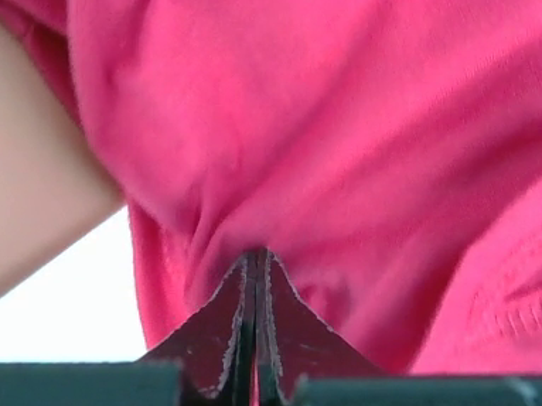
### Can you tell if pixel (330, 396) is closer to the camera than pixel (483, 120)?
yes

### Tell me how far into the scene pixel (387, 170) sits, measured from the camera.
Roughly 128 mm.

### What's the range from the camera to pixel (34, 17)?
Roughly 125 mm.

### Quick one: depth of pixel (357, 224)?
Its depth is about 134 mm.

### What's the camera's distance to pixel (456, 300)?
About 134 mm from the camera.

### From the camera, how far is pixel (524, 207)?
125 mm.

